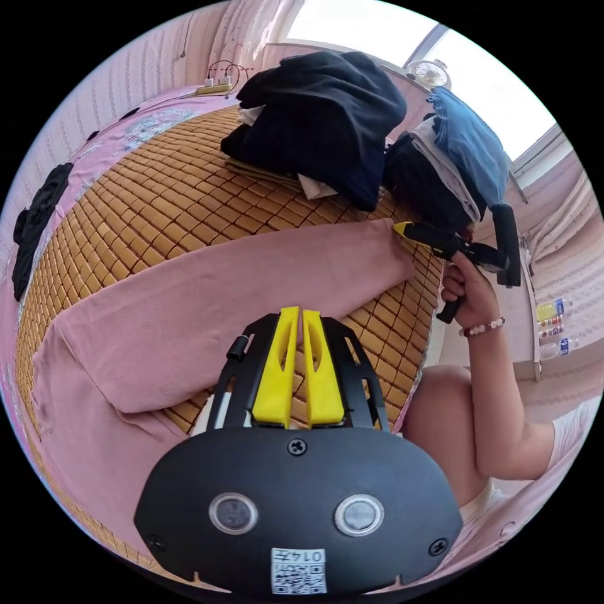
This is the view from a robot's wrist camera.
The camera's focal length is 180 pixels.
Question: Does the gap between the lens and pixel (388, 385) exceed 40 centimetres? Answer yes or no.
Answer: No.

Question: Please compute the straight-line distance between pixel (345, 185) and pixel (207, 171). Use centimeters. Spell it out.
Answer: Twenty-four centimetres.

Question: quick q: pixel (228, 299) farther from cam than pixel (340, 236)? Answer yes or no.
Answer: No.

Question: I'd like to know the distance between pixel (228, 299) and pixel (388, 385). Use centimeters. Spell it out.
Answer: Twenty-two centimetres.

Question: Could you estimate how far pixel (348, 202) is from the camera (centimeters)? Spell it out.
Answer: Twenty-seven centimetres.

